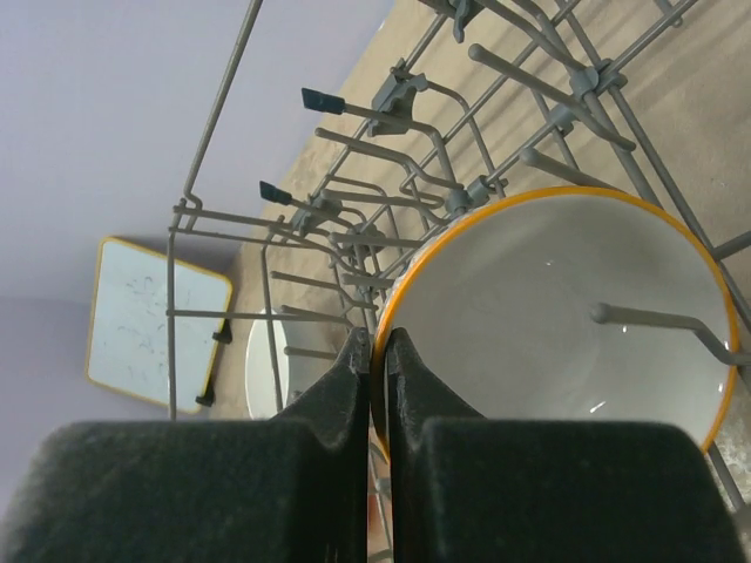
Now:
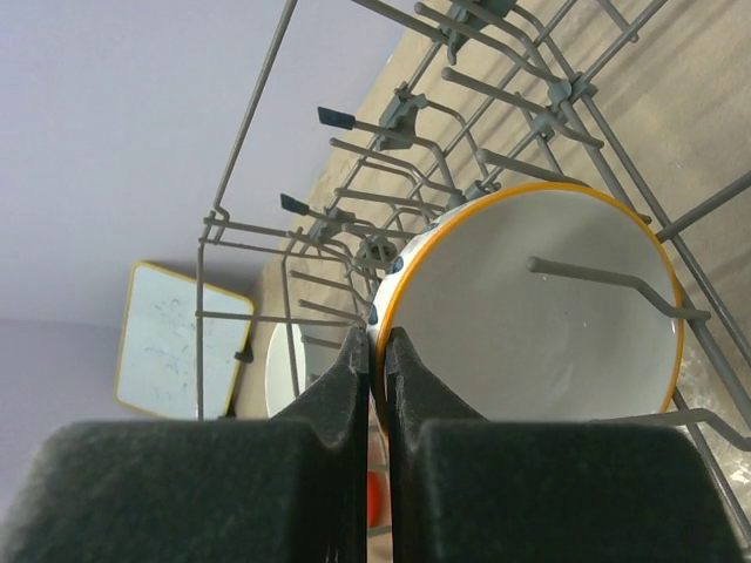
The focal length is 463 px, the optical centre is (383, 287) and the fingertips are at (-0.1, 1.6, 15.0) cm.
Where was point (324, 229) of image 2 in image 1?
[308, 218]
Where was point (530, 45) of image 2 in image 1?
[547, 23]
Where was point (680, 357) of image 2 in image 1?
[723, 414]
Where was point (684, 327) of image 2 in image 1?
[732, 379]
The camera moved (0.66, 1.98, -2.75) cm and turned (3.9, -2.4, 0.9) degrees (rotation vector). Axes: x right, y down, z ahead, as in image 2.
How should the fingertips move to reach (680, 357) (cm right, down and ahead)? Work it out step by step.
Same point in image 1: (723, 414)
Lens distortion: small
Without the rotation = (723, 414) rotated by (-3.9, 2.4, -0.9) degrees = (764, 448)
Disparity in y = 448 - 357 = 91 px
Pixels from centre = 448 - 287 = 161 px
Depth = (focal length * move down - pixels from centre * move ahead) / disparity = (463 * 1.98 - 161 * (-2.75)) / 91 = (916.74 - (-442.75)) / 91 = 1359.49 / 91 = 14.9 cm
Right of the camera = (x - centre x) * depth / focal length = (680 - 383) * 14.9 / 463 = 9.6 cm
Down from the camera = (y - centre y) * depth / focal length = (357 - 287) * 14.9 / 463 = 2.3 cm
Offset = (right, down, depth) - fingertips = (9.6, 2.3, 14.9) - (-0.1, 1.6, 15.0) = (9.7, 0.7, -0.1) cm
Would the fingertips close on that exact spot? no
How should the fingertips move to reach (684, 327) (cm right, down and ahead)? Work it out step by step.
Same point in image 1: (732, 379)
Lens distortion: small
Without the rotation = (732, 379) rotated by (-3.9, 2.4, -0.9) degrees = (771, 410)
Disparity in x = 771 - 684 = 87 px
Pixels from centre = 771 - 383 = 388 px
Depth = (focal length * move right - pixels from centre * move ahead) / disparity = (463 * 0.66 - 388 * (-2.75)) / 87 = (305.58 - (-1067)) / 87 = 1372.58 / 87 = 15.8 cm
Right of the camera: about 10.4 cm
Down from the camera: about 1.4 cm
Offset = (right, down, depth) - fingertips = (10.4, 1.4, 15.8) - (-0.1, 1.6, 15.0) = (10.5, -0.2, 0.8) cm
Would the fingertips close on that exact spot? no
